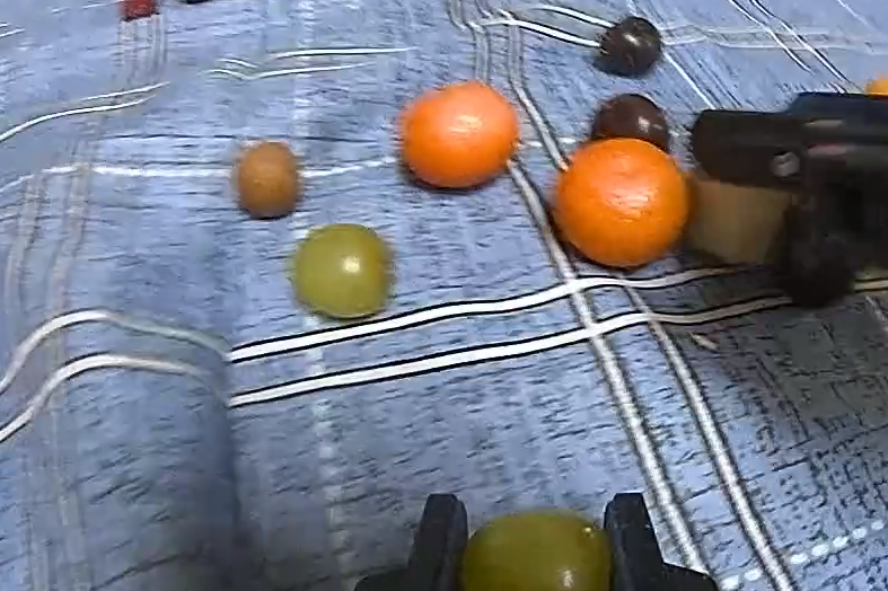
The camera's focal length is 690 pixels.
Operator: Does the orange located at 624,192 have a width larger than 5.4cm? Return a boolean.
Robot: False
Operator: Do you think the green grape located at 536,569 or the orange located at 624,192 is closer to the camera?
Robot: The green grape.
